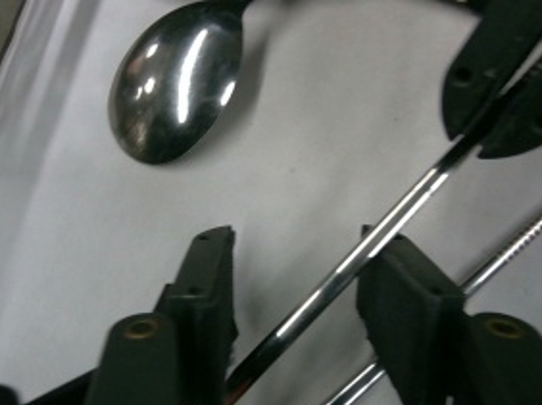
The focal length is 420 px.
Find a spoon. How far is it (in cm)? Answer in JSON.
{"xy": [177, 73], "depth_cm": 12.1}
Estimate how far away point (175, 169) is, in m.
0.123
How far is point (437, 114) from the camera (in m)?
0.121
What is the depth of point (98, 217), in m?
0.122
